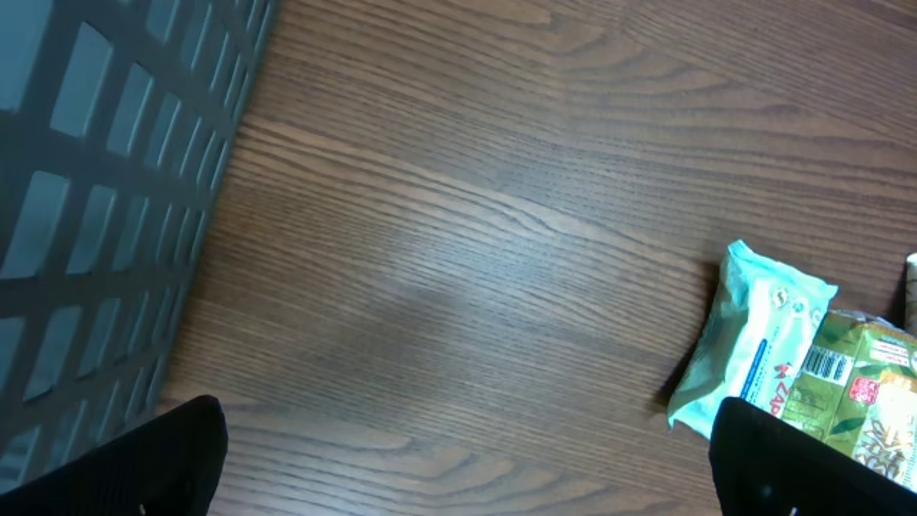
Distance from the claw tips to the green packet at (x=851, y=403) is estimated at 322 mm.
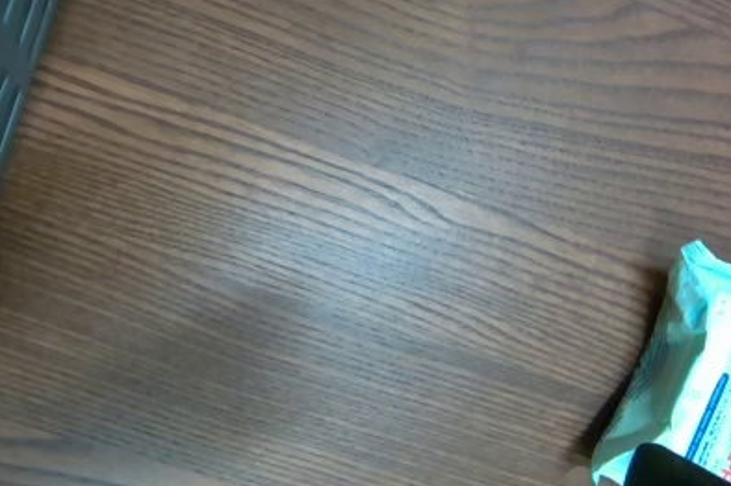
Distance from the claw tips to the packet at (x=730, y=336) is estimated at 267 mm.
